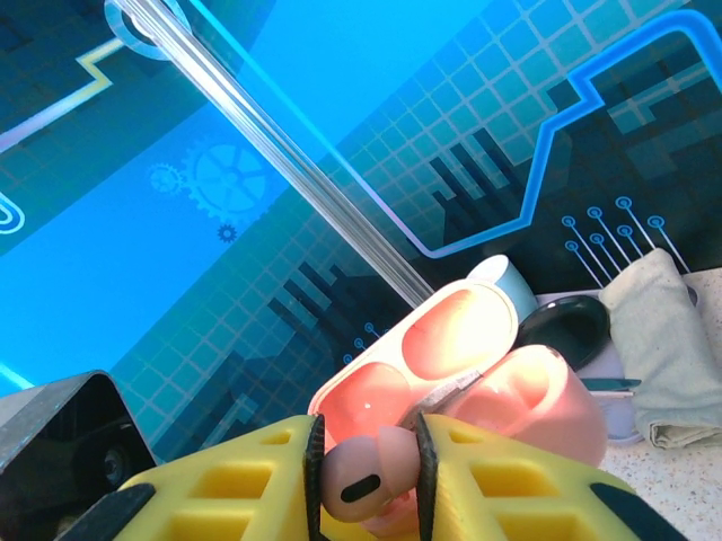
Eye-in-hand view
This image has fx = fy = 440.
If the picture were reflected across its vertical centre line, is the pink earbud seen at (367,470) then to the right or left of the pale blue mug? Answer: right
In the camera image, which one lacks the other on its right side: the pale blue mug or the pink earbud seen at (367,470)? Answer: the pale blue mug
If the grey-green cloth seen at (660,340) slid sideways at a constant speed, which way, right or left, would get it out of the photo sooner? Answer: right
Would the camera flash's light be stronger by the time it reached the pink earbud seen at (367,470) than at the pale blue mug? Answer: yes
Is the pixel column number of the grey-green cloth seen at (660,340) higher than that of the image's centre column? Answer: yes
